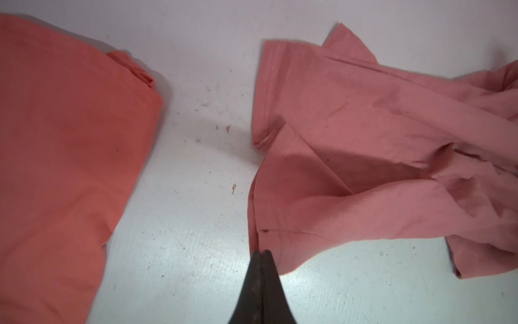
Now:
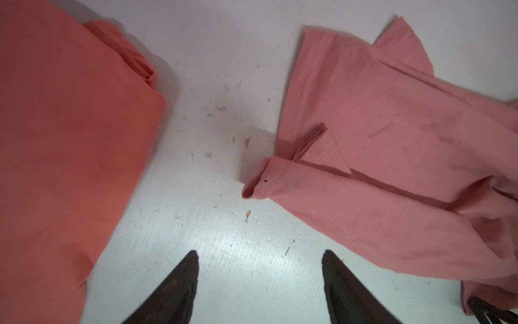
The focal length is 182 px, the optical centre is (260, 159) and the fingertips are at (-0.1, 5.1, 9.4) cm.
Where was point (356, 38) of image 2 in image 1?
[305, 42]
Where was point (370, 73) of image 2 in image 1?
[316, 66]
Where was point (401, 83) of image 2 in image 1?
[342, 69]
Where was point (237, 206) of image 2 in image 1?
[224, 181]
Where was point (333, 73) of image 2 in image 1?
[288, 69]
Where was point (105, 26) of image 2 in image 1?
[119, 53]
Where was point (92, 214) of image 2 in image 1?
[111, 187]
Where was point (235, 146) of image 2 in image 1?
[219, 132]
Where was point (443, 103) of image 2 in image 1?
[381, 80]
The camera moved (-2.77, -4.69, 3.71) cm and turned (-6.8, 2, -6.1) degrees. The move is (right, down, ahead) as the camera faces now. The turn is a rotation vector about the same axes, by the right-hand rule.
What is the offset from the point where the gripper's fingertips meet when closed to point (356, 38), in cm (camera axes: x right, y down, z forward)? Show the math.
In image 1: (305, 42)
Lens distortion: small
Corrected for the turn = (305, 42) rotated by (6.8, -2, 6.1) degrees = (316, 16)
Shift in x = 316 - 356 = -40 px
Pixels from centre = 316 - 260 = 56 px
Depth = (focal length × move right - pixels from centre × move ahead) / shift = (182 × (-2.77) - 56 × 3.71) / (-40) = (-504.14 - 207.76) / (-40) = -711.9 / (-40) = 17.8 cm
Right of the camera ≈ 9.5 cm
Down from the camera ≈ -11.1 cm
Offset = (right, down, depth) - fingertips = (9.5, -11.1, 17.8) - (-0.1, 5.1, 9.4) = (9.6, -16.2, 8.4) cm
Between the fingers? no
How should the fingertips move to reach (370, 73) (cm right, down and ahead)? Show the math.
In image 1: (316, 66)
Lens distortion: small
Corrected for the turn = (316, 66) rotated by (6.8, -2, 6.1) degrees = (324, 45)
Shift in x = 324 - 370 = -46 px
Pixels from centre = 324 - 260 = 64 px
Depth = (focal length × move right - pixels from centre × move ahead) / shift = (182 × (-2.77) - 64 × 3.71) / (-46) = (-504.14 - 237.44) / (-46) = -741.58 / (-46) = 16.1 cm
Right of the camera ≈ 9.7 cm
Down from the camera ≈ -7.1 cm
Offset = (right, down, depth) - fingertips = (9.7, -7.1, 16.1) - (-0.1, 5.1, 9.4) = (9.8, -12.2, 6.7) cm
Between the fingers? no
